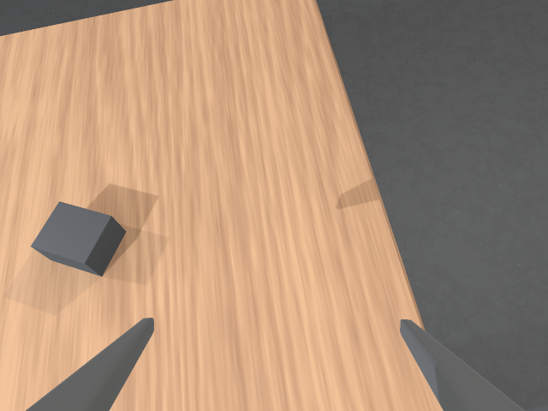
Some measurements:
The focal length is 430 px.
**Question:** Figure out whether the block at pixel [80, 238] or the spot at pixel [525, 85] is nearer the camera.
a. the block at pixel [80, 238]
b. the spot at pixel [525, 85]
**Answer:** a. the block at pixel [80, 238]

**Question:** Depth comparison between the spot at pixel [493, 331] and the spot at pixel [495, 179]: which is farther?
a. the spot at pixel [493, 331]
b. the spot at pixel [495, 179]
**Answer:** b. the spot at pixel [495, 179]

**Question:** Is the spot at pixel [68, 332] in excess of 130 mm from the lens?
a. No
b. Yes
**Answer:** b. Yes

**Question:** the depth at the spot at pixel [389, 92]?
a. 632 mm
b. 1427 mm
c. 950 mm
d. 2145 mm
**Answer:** b. 1427 mm

